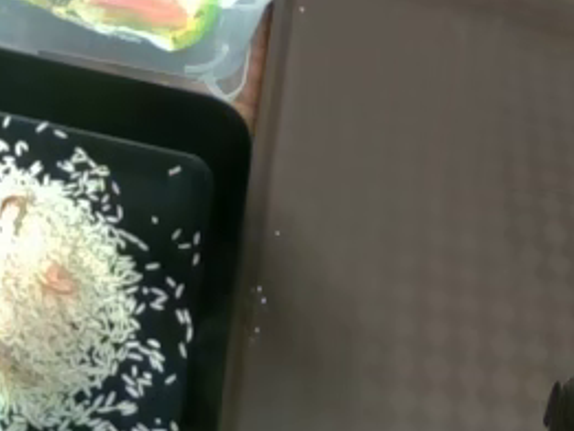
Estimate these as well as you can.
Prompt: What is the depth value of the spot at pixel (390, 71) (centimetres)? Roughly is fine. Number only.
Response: 43

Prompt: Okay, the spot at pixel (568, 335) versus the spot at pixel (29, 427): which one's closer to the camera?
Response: spot at pixel (29, 427)

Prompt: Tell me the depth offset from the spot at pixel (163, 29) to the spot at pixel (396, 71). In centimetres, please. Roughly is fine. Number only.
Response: 8

